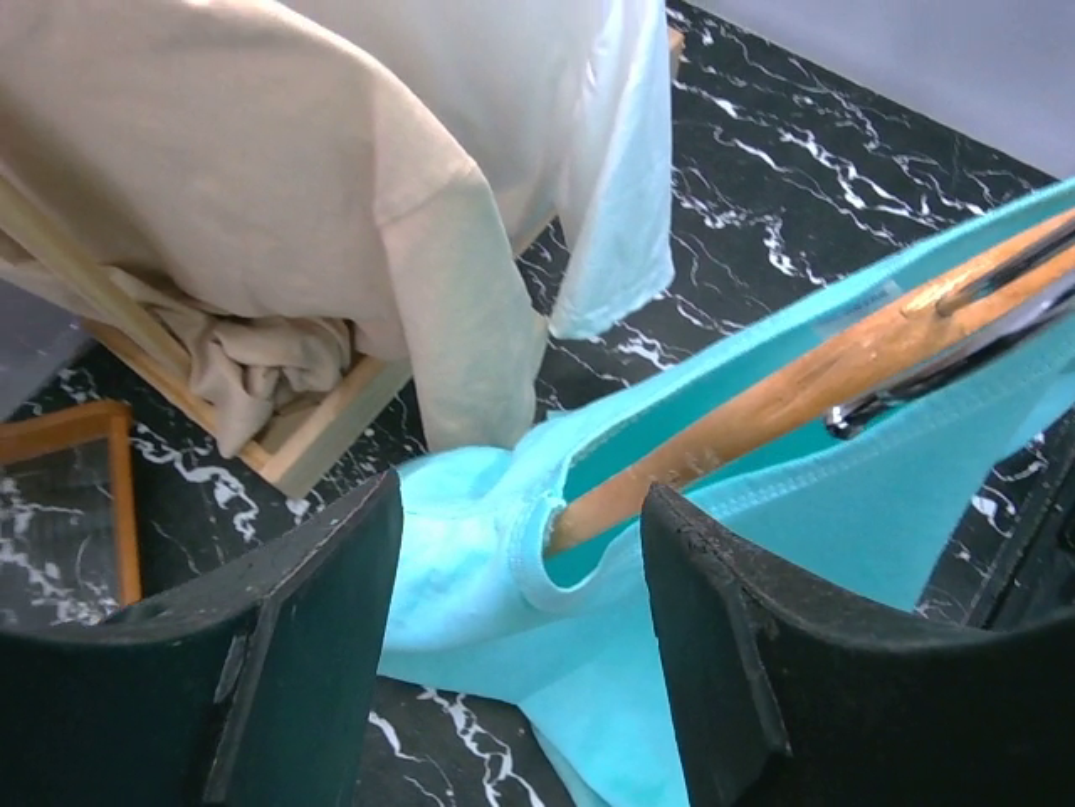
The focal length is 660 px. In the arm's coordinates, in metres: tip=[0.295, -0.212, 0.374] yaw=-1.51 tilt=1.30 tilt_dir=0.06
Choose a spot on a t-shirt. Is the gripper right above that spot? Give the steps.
T-shirt: pixel (491, 621)
Spot straight below the gripper: (519, 528)
Offset right in the picture ≈ -0.009 m
Offset up in the picture ≈ -0.020 m
Picture right, in the arm's axes = (cos(yaw), sin(yaw)) = (cos(-1.51), sin(-1.51)) = (0.061, -0.998)
Picture up, in the arm's axes = (-sin(yaw), cos(yaw)) = (0.998, 0.061)
Move = offset right × picture right + offset up × picture up = -0.009 × (0.061, -0.998) + (-0.020) × (0.998, 0.061) = (-0.021, 0.008) m
Target = tip + move = (0.295, -0.212) + (-0.021, 0.008) = (0.274, -0.204) m
Distance to move = √((-0.021)² + 0.008²) = 0.022 m
Lined up (within 0.02 m)? 0.022 ≥ 0.02, so no
